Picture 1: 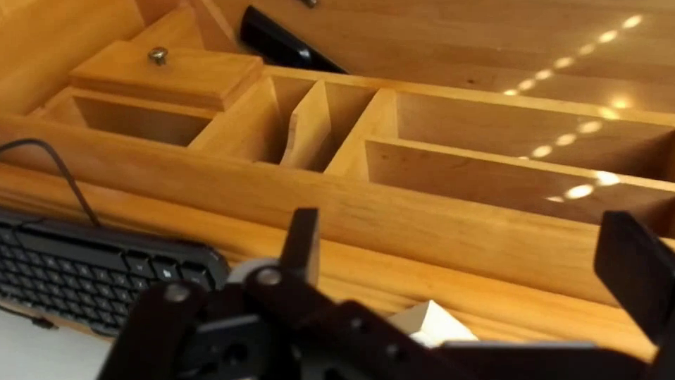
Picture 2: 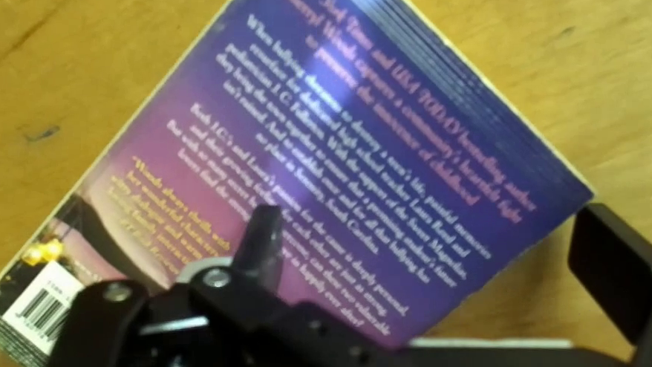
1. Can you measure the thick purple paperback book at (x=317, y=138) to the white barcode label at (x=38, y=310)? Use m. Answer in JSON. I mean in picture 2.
{"value_m": 0.105}
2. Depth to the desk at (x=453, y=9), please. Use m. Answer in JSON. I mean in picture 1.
{"value_m": 0.610}
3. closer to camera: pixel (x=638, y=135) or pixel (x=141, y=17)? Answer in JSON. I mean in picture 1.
{"value": "pixel (x=638, y=135)"}
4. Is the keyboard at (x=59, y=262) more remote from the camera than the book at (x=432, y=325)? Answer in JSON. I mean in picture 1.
{"value": true}
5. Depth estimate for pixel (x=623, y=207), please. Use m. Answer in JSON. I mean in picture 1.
{"value_m": 0.395}
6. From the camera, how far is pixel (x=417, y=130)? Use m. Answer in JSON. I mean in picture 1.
{"value_m": 0.535}
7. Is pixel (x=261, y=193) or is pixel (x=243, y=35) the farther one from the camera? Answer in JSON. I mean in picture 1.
{"value": "pixel (x=243, y=35)"}
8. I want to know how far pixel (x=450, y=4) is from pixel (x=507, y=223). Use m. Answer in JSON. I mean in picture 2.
{"value_m": 0.066}
